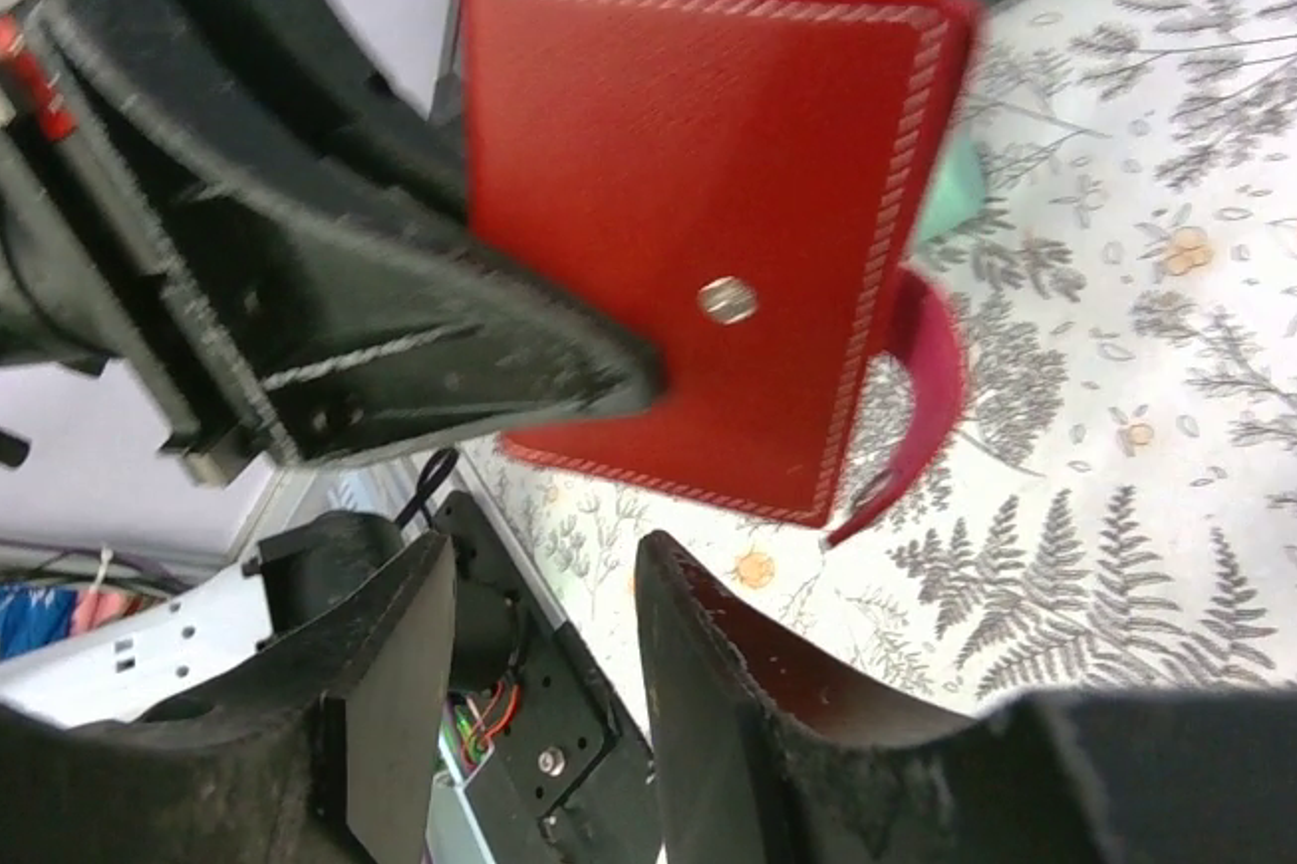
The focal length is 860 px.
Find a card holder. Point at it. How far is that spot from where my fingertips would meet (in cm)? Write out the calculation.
Where the fingertips would meet: at (543, 550), depth ≈ 14.9 cm
Card holder: at (731, 217), depth ≈ 13.5 cm
Forward = object depth − fingertip depth = 13.5 − 14.9 = -1.4 cm
Right of the fingertips ≈ 3.0 cm
Down from the fingertips ≈ -5.4 cm
Distance = √(forward² + right² + down²) = √((-1.4)² + 3.0² + (-5.4)²) = 6.3 cm
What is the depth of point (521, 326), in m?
0.159
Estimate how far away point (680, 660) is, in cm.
9.5
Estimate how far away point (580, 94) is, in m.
0.132
